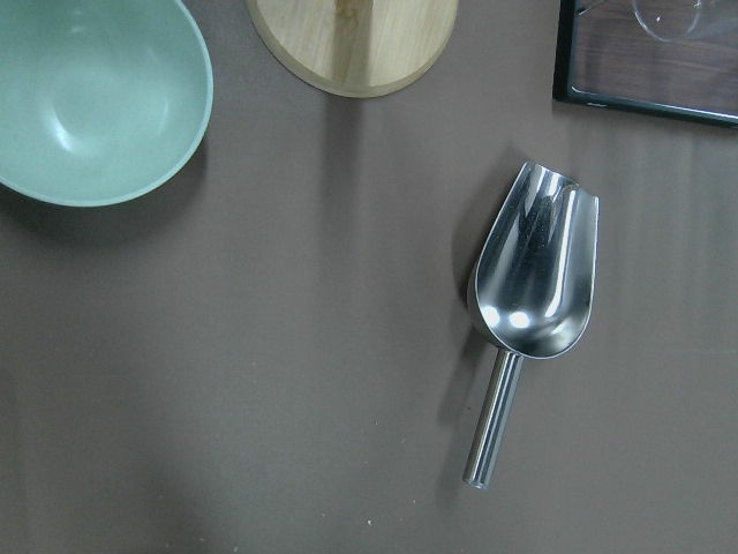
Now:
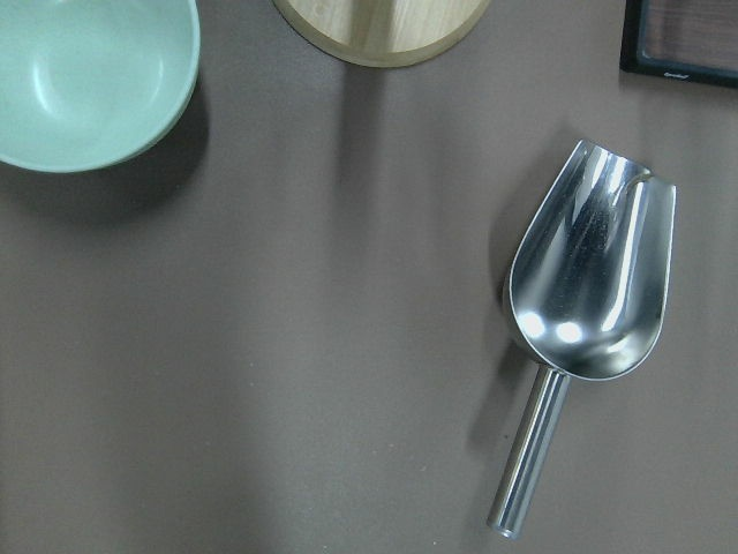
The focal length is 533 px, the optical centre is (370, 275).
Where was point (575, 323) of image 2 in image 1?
[524, 312]
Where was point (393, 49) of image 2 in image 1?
[370, 82]
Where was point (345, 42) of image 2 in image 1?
[328, 76]
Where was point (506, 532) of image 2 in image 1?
[479, 485]
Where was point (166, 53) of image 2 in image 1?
[170, 88]
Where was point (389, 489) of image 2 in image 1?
[375, 461]
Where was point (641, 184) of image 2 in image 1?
[571, 194]
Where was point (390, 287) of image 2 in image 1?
[371, 289]
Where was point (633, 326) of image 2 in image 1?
[569, 312]
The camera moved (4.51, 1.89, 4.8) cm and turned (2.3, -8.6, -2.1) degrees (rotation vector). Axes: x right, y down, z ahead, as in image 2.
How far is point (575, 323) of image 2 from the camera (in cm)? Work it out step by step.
Same point in image 1: (524, 312)
Lens distortion: small
With the camera's turn undone = (524, 312) rotated by (-2.3, 8.6, 2.1) degrees = (614, 344)
Shift in x = 614 - 575 = 39 px
Pixels from centre = 614 - 370 = 244 px
Depth = (focal length * move right - pixels from centre * move ahead) / shift = (533 * 4.51 - 244 * 4.8) / 39 = (2403.83 - 1171.2) / 39 = 1232.63 / 39 = 31.6 cm
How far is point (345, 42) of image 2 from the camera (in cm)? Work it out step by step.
Same point in image 1: (328, 76)
Lens distortion: small
With the camera's turn undone = (328, 76) rotated by (-2.3, 8.6, 2.1) degrees = (415, 100)
Shift in x = 415 - 345 = 70 px
Pixels from centre = 415 - 370 = 45 px
Depth = (focal length * move right - pixels from centre * move ahead) / shift = (533 * 4.51 - 45 * 4.8) / 70 = (2403.83 - 216) / 70 = 2187.83 / 70 = 31.3 cm
